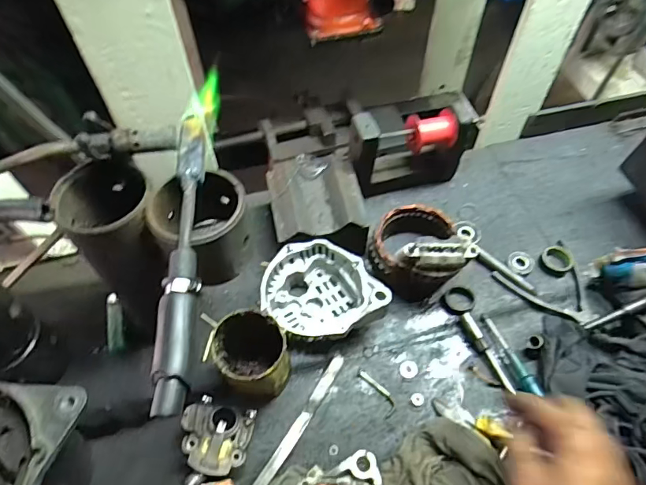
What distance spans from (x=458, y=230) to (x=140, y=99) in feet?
1.659

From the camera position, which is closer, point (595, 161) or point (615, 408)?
point (615, 408)

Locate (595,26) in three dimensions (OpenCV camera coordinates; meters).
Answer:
(0.581, -0.462, 0.961)

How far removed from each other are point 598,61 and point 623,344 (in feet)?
2.676

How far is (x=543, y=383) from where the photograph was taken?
0.532 m

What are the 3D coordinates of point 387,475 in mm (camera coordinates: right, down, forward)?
(66, 239, 462)

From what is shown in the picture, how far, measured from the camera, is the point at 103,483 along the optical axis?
1.630 ft

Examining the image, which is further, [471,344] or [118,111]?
[118,111]

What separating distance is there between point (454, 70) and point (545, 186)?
0.562m

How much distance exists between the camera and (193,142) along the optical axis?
1.365 feet

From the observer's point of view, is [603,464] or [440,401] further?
[440,401]

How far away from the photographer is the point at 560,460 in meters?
0.339

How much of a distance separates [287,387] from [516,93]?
694mm

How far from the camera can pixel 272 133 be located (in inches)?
36.78

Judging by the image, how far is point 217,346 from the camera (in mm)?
471

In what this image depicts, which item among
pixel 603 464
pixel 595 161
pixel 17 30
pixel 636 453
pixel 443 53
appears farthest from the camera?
pixel 17 30

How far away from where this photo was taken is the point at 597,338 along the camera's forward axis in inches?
22.05

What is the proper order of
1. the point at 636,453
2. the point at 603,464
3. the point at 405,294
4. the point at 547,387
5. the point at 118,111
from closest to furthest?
the point at 603,464 → the point at 636,453 → the point at 547,387 → the point at 405,294 → the point at 118,111

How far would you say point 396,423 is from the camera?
0.524 metres

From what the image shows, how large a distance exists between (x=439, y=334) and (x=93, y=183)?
0.442m

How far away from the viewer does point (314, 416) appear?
0.528m

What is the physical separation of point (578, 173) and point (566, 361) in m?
0.349

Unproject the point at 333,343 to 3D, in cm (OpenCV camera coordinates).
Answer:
(1.3, 12.8, 56.8)
